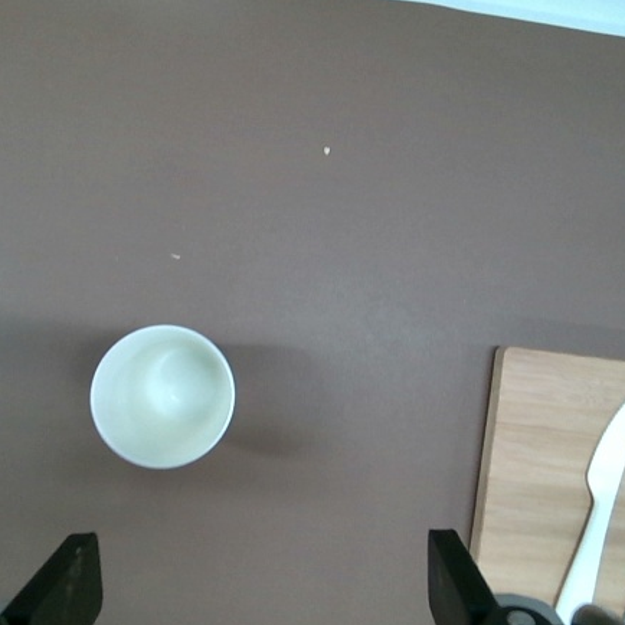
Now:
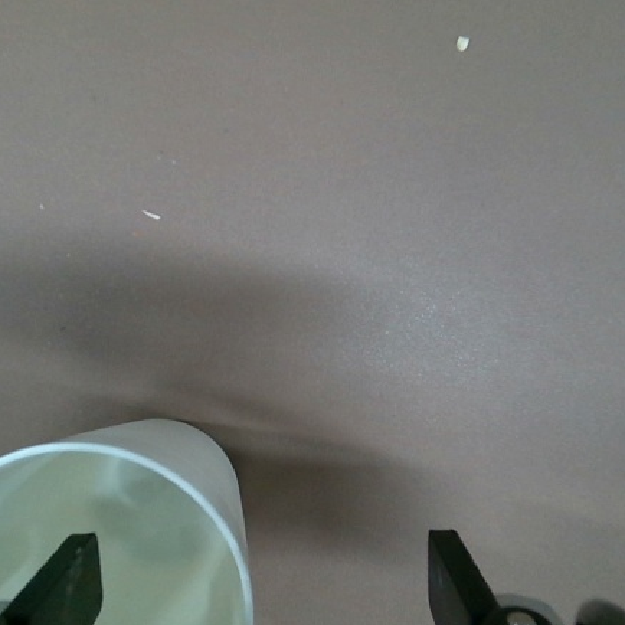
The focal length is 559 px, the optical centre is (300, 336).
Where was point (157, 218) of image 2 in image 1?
[178, 257]
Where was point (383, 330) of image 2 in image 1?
[304, 302]
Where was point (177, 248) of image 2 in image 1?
[191, 271]
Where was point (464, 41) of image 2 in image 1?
[327, 149]
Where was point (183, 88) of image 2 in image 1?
[185, 188]
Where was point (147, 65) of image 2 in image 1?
[165, 178]
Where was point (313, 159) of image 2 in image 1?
[257, 217]
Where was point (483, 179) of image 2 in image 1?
[346, 218]
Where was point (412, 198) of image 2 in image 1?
[311, 232]
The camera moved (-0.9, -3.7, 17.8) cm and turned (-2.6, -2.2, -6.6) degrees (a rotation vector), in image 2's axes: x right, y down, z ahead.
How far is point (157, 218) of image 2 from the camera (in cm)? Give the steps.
Match in image 1: (178, 257)
Lens distortion: small
Without the rotation = (178, 257) rotated by (2.6, 2.2, 6.6) degrees = (211, 219)
Shift in x = 211 - 157 = 54 px
Pixels from centre = 211 - 300 = -89 px
Depth = (focal length × move right - pixels from centre × move ahead) / shift = (559 × (-0.9) - (-89) × 17.8) / 54 = (-503.1 - (-1584.2)) / 54 = 1081.1 / 54 = 20.0 cm
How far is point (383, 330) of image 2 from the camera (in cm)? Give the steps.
Match in image 1: (304, 302)
Lens distortion: small
Without the rotation = (304, 302) rotated by (2.6, 2.2, 6.6) degrees = (331, 278)
Shift in x = 331 - 383 = -52 px
Pixels from centre = 331 - 300 = 31 px
Depth = (focal length × move right - pixels from centre × move ahead) / shift = (559 × (-0.9) - 31 × 17.8) / (-52) = (-503.1 - 551.8) / (-52) = -1054.9 / (-52) = 20.3 cm
